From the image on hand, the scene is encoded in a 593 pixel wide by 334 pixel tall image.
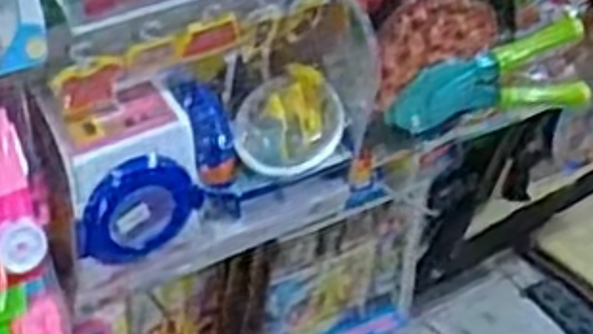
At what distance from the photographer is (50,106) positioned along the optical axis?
681mm

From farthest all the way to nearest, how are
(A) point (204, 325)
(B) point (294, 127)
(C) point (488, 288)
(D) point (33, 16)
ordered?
(C) point (488, 288) > (A) point (204, 325) > (B) point (294, 127) > (D) point (33, 16)

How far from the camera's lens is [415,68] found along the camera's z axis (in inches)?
39.05

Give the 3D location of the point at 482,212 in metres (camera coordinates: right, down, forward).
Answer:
(0.298, 0.072, 1.890)

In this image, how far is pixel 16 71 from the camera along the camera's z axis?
2.186 ft

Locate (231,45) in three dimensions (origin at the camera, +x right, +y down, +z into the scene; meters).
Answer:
(-0.042, -0.078, 0.756)

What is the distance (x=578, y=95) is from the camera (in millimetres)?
1082

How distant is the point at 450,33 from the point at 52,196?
0.43 meters

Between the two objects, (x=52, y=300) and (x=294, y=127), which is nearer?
(x=52, y=300)

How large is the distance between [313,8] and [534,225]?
1.53 metres

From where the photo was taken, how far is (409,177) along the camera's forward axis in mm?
1138

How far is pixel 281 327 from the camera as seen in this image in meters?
1.14

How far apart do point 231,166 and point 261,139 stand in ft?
0.11

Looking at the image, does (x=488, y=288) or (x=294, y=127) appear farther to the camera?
(x=488, y=288)

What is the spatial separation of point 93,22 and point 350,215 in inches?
18.68

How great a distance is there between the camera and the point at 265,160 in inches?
31.94

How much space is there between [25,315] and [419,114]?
0.45m

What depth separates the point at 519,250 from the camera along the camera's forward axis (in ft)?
7.14

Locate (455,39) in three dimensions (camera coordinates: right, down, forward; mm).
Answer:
(137, -109, 1005)

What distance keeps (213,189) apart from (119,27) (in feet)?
0.49

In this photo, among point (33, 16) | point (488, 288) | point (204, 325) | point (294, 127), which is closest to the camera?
point (33, 16)

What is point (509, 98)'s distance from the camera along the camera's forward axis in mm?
1065

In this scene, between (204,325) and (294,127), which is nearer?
(294,127)
